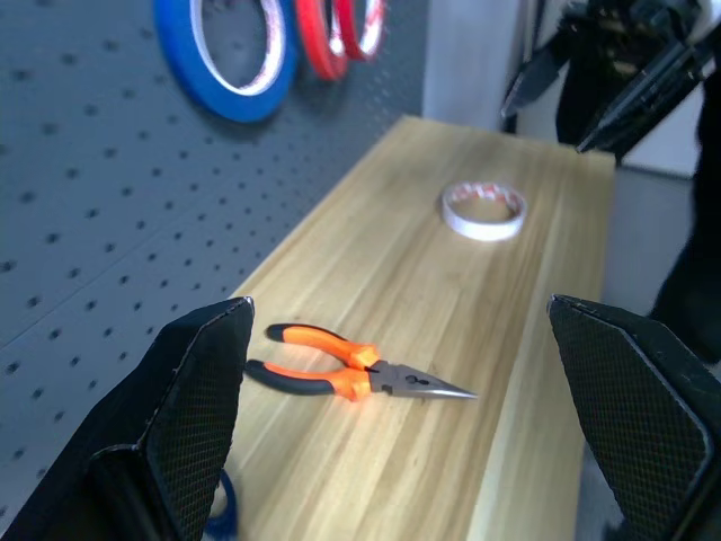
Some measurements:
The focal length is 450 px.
### Depth check: which is nearer the camera, the spot at pixel (414, 228) or the dark grey pegboard at pixel (79, 192)? Answer in a sentence.
The dark grey pegboard at pixel (79, 192) is closer.

### What is the depth value of the spot at pixel (162, 275)? Tell me briefly.
Roughly 309 mm.

### Which of the spot at pixel (58, 389) or the spot at pixel (143, 416) is the shorter distance from the camera? Tell me briefly.
the spot at pixel (143, 416)

### Please tell me the depth of the spot at pixel (90, 379) as seen from the camera. Tell me briefly.
273 mm or so.

### Is the spot at pixel (299, 113) more in the foreground than the spot at pixel (611, 106)?
no

